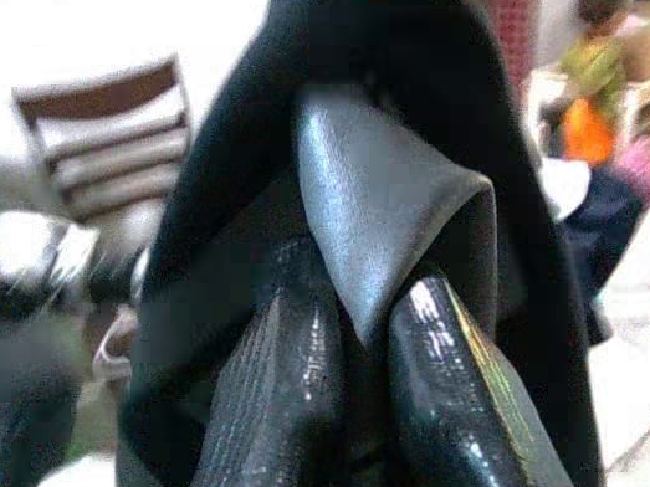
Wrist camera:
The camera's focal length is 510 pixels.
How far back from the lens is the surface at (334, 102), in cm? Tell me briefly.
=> Seen from the camera, the surface at (334, 102) lies at a depth of 9.6 centimeters.
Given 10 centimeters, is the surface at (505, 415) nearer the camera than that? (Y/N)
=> Y
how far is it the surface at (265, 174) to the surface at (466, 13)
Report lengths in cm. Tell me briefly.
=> The distance from the surface at (265, 174) to the surface at (466, 13) is 5.2 centimeters.
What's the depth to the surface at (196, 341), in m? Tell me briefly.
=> The camera is separated from the surface at (196, 341) by 0.113 meters.
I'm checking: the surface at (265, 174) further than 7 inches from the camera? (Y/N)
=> N
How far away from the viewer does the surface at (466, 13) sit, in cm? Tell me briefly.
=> The camera is separated from the surface at (466, 13) by 9.9 centimeters.
